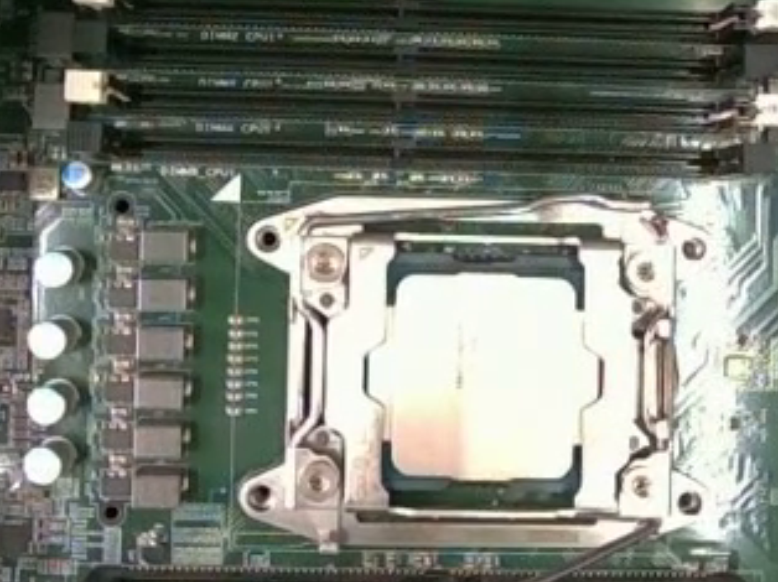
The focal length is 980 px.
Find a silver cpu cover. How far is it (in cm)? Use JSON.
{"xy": [479, 402], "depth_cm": 20.6}
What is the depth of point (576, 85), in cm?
21.7
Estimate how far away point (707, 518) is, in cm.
21.5
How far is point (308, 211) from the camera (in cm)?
21.3
